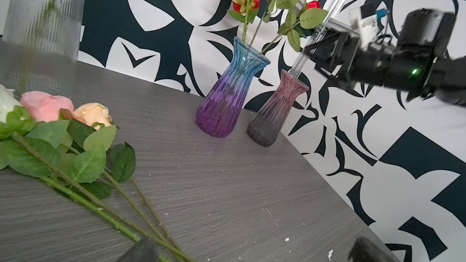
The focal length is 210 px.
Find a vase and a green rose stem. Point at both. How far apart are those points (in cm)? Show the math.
Vase: pixel (218, 111), depth ≈ 51.0 cm
Green rose stem: pixel (51, 182), depth ≈ 23.7 cm
Difference across the image ≈ 18.3 cm
Depth difference = 51.0 − 23.7 = 27.3 cm
Straight-line distance = √(difference across the image² + depth difference²) = √(18.3² + 27.3²) = 32.9 cm
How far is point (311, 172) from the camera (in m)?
0.72
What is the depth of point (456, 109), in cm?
57.3
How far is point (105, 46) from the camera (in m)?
0.51
